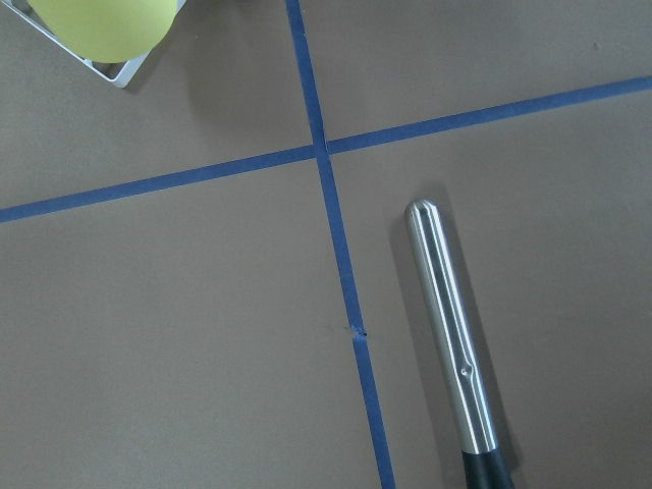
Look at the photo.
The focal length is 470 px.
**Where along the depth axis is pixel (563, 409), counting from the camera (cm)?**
about 33.4 centimetres

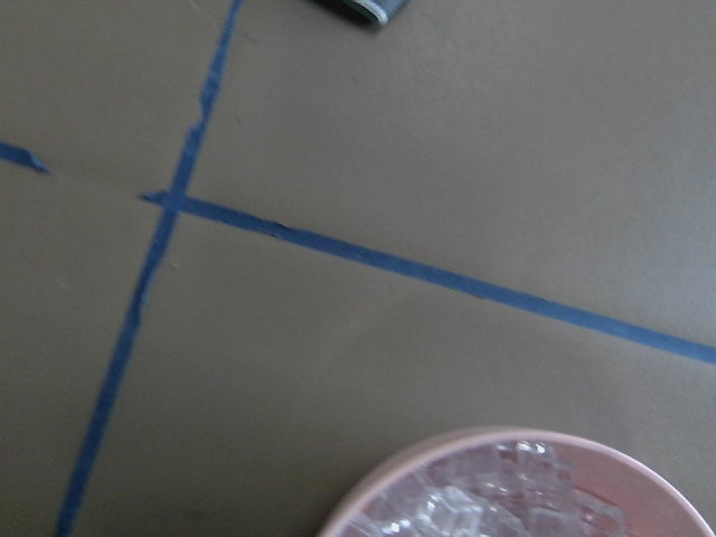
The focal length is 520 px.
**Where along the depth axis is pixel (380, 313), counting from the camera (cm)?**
about 31.2 centimetres

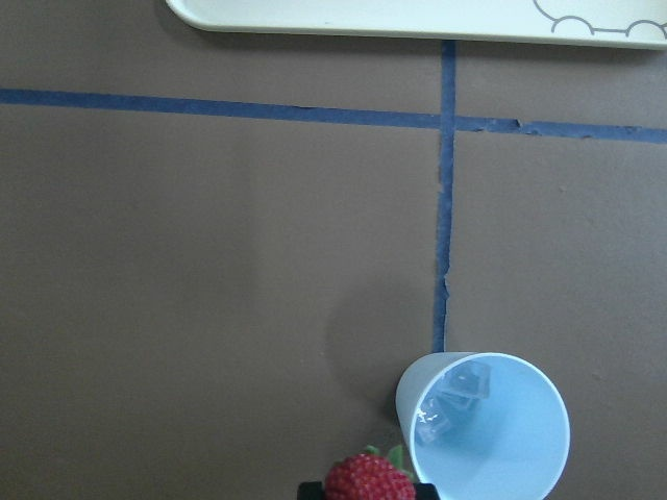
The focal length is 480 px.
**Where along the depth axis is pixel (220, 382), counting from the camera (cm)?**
about 30.2 centimetres

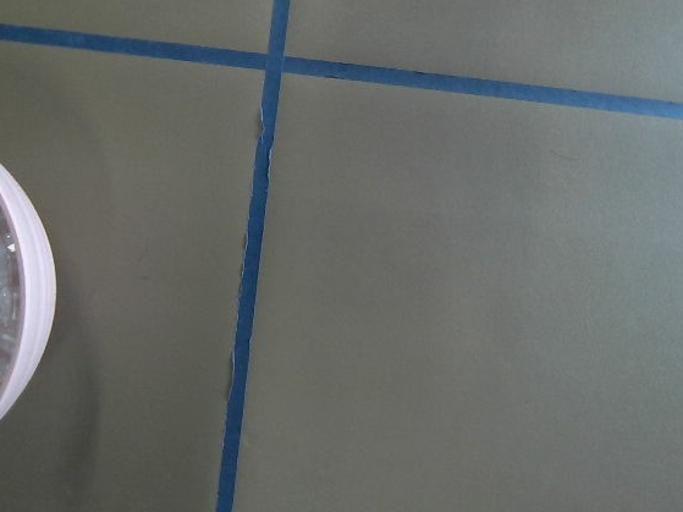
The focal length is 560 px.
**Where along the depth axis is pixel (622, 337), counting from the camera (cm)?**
about 34.9 centimetres

